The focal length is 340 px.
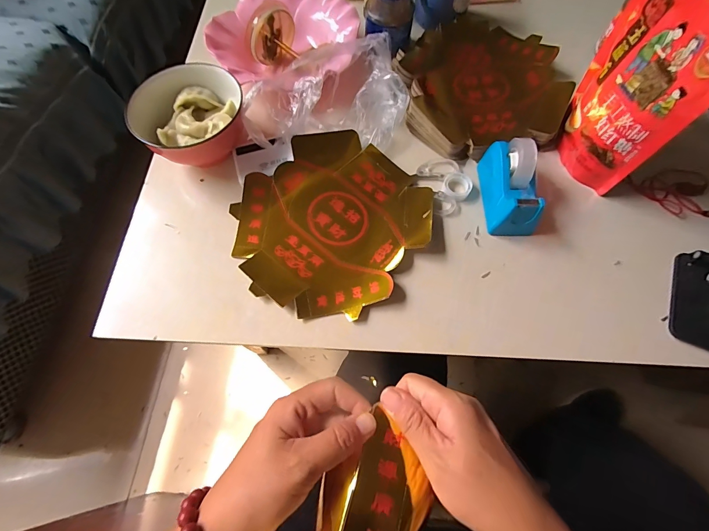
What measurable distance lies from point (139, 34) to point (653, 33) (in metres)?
1.151

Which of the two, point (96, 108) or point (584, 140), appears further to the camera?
point (96, 108)

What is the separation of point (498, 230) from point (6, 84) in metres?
0.986

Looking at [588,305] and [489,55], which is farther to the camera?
[489,55]

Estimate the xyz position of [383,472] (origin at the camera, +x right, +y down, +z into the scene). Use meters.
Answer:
(0.020, 0.147, 0.244)

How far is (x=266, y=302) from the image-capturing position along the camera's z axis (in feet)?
1.298

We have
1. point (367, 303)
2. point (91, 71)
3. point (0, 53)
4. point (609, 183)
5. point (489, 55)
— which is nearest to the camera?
point (367, 303)

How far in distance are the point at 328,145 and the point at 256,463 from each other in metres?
0.378

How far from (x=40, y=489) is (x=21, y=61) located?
103.5 centimetres

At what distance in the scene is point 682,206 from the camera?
1.464ft

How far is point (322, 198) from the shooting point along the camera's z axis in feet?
1.467

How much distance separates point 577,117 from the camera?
44.3 cm

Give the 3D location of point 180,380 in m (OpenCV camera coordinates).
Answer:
(-0.446, 0.296, 0.872)

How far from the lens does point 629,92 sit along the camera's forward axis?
377 millimetres

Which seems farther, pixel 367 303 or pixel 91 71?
pixel 91 71

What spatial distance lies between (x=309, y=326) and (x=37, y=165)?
784 millimetres

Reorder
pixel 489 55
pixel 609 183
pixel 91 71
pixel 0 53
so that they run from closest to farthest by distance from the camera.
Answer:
pixel 609 183 → pixel 489 55 → pixel 0 53 → pixel 91 71

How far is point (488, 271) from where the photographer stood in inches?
16.35

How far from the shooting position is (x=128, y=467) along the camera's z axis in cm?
81.9

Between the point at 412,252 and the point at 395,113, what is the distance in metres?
0.199

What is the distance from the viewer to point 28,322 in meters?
0.776

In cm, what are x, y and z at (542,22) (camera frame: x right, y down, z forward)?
(29.8, -38.6, 55.5)

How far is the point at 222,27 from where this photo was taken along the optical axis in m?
0.516
